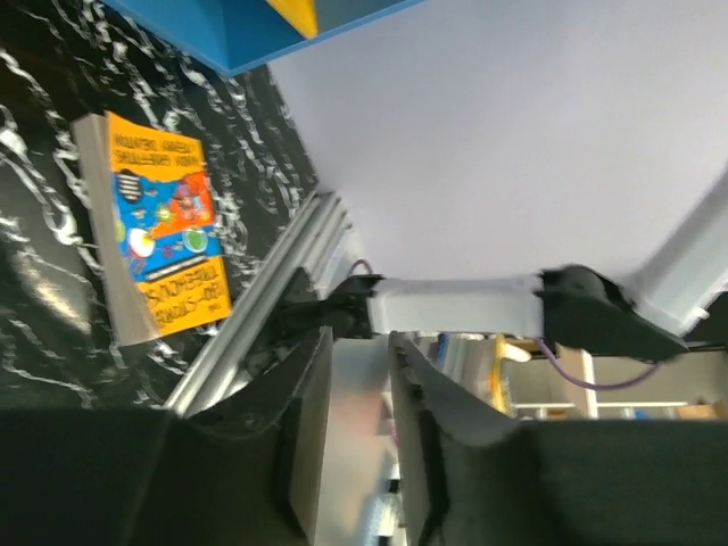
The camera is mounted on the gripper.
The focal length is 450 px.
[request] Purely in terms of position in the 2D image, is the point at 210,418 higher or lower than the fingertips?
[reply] lower
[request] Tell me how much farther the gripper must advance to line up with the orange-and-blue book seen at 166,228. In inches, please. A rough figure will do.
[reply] 9
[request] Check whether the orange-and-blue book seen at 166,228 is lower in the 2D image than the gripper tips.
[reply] no
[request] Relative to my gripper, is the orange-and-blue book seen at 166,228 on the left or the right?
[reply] left
